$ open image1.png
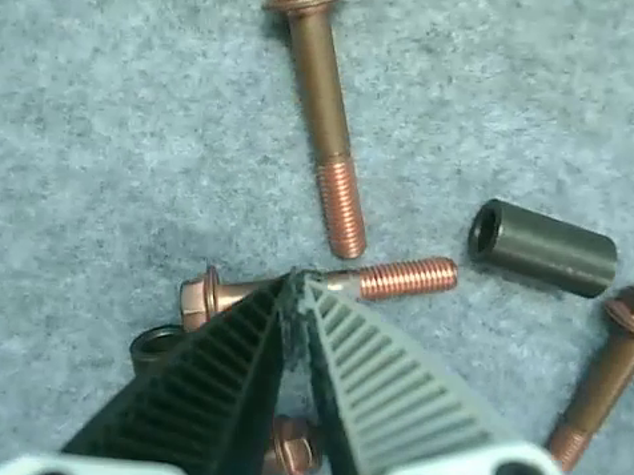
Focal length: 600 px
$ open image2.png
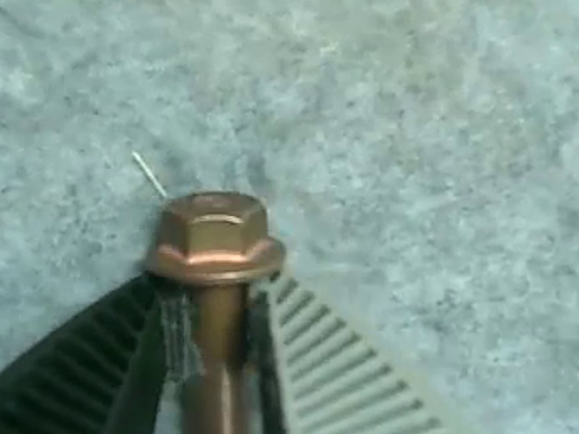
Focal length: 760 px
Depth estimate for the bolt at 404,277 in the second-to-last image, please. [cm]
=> Approximately 16.5 cm.
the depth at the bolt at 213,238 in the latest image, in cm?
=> The bolt at 213,238 in the latest image sits about 10.9 cm away.
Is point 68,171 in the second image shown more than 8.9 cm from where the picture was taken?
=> Yes
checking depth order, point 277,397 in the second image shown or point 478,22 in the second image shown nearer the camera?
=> Point 277,397 in the second image shown.
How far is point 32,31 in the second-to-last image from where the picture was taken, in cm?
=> About 14.7 cm.
